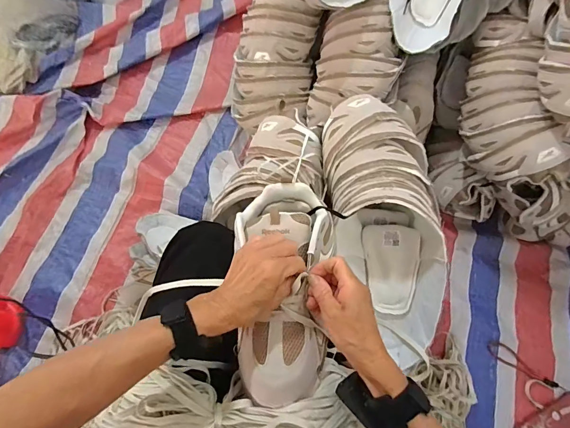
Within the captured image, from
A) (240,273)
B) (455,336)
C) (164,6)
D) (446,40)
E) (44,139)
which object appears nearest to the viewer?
(240,273)

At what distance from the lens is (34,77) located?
0.890 m

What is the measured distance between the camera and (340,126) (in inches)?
21.51

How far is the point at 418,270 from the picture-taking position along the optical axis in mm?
515

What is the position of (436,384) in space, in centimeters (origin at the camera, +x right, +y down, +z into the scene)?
(29.0, 32.7, 67.0)

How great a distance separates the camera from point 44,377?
10.65 inches

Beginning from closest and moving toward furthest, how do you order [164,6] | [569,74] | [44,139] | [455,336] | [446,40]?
[569,74] < [446,40] < [455,336] < [44,139] < [164,6]

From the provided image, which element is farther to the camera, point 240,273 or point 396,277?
point 396,277

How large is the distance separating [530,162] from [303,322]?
48.9 centimetres

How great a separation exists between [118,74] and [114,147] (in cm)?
24.1

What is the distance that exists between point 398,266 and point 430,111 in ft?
1.315

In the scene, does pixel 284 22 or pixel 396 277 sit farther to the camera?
pixel 284 22

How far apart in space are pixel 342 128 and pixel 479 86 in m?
0.351

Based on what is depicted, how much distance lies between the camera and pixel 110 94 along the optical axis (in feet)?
3.127

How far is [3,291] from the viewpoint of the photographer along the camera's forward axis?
29.60 inches

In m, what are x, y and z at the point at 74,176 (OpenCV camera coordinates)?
(-0.511, -0.091, 0.851)

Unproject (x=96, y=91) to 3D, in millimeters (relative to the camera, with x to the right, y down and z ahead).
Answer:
(-504, -327, 935)

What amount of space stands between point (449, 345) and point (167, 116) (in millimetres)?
871

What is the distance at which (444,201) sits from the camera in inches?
30.46

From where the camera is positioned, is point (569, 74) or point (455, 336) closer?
point (569, 74)

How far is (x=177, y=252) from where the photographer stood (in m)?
0.473

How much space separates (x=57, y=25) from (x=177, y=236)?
902 millimetres

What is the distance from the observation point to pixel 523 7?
2.246 ft
